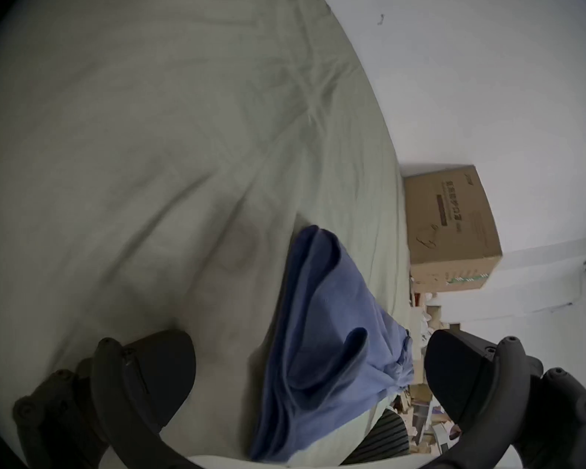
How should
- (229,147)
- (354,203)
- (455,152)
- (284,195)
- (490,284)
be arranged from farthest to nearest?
(490,284) > (455,152) > (354,203) > (284,195) > (229,147)

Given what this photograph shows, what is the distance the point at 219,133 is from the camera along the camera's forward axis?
0.113 meters

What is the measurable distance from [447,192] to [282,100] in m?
1.188

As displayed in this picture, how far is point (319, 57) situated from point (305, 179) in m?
0.259

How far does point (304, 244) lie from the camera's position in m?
0.165

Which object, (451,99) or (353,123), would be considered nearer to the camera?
(353,123)

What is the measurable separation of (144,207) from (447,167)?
1.418 metres

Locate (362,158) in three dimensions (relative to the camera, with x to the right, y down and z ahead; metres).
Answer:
(0.127, -0.142, 0.359)

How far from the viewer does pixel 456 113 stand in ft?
2.309

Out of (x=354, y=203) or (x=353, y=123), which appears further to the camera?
(x=353, y=123)

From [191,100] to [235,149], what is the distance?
4.2cm

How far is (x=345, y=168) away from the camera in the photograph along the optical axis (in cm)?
27.8

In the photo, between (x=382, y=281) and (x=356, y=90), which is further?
(x=356, y=90)

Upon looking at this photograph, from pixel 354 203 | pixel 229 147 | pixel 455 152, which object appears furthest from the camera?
pixel 455 152

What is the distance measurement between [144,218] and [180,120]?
5.6cm

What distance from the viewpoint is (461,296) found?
2.142 m

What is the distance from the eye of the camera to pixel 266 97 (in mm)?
151

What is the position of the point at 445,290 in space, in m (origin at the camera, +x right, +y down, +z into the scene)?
(0.975, 0.361, 1.081)

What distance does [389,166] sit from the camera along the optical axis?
691 mm

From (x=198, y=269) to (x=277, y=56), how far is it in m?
0.216

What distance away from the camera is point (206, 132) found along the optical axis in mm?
106

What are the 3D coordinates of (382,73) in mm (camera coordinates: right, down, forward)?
(375, -709, 685)

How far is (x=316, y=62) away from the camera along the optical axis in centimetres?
25.1
